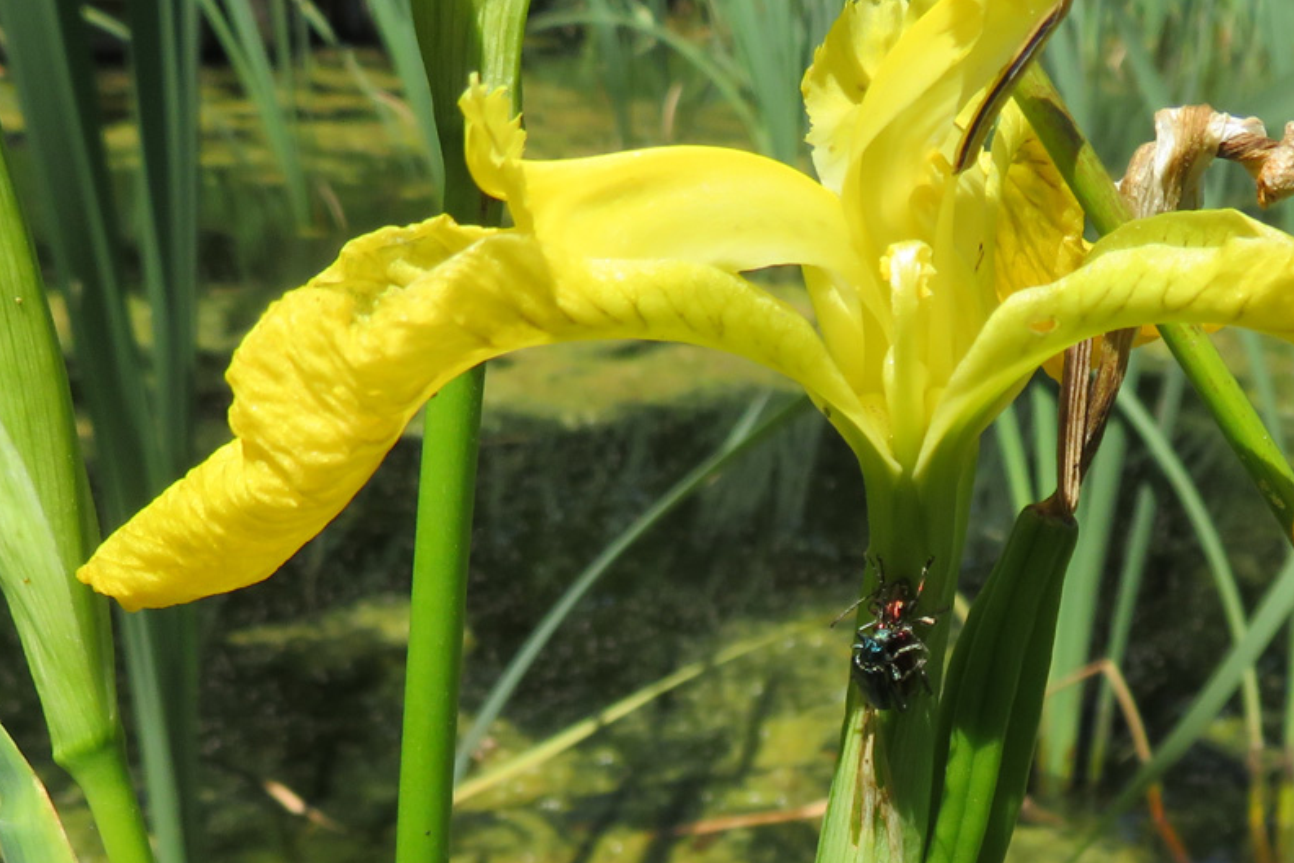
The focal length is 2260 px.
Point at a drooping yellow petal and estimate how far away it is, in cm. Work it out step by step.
Pixel: (395, 364)
Edge pixels: (88, 565), (736, 278)
Apparent size = √((736 − 88)² + (565 − 278)²) = 709 px
Actual size ≈ 4.2 cm
Distance from the camera = focal length × actual size / apparent size = 2260 × 4.2 / 709 = 13.4 cm
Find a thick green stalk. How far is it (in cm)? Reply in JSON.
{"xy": [434, 668], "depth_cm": 15.4}
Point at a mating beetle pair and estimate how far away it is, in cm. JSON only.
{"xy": [891, 643], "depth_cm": 14.4}
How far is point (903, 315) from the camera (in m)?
0.152
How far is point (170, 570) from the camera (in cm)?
13.6
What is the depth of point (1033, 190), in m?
0.172
